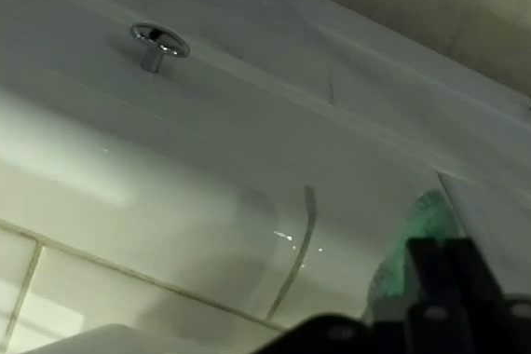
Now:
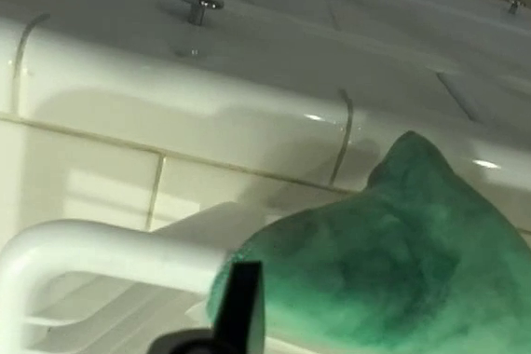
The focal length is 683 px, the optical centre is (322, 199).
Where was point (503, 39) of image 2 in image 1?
[521, 141]
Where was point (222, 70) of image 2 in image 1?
[146, 141]
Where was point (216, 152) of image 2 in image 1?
[117, 251]
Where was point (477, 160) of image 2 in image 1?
hidden
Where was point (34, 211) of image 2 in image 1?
out of view
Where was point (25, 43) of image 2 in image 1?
out of view
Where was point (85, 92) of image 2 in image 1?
out of view
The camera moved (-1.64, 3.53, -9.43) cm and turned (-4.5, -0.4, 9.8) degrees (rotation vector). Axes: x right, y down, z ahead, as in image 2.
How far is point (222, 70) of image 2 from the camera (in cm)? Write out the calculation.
Match in image 1: (146, 141)
Lens distortion: small
Without the rotation = (146, 141) rotated by (4.5, 0.4, -9.8) degrees = (138, 118)
Parallax in x = 138 - 222 = -84 px
Pixels from centre = 138 - 322 = -184 px
Depth = (focal length * move right - pixels from centre * move ahead) / parallax = (683 * (-1.64) - (-184) * (-9.43)) / (-84) = (-1120.12 - 1735.12) / (-84) = -2855.24 / (-84) = 34.0 cm
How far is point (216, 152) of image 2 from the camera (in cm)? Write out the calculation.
Match in image 1: (117, 251)
Lens distortion: small
Without the rotation = (117, 251) rotated by (4.5, 0.4, -9.8) degrees = (130, 231)
Parallax in x = 130 - 216 = -86 px
Pixels from centre = 130 - 322 = -192 px
Depth = (focal length * move right - pixels from centre * move ahead) / parallax = (683 * (-1.64) - (-192) * (-9.43)) / (-86) = (-1120.12 - 1810.56) / (-86) = -2930.68 / (-86) = 34.1 cm
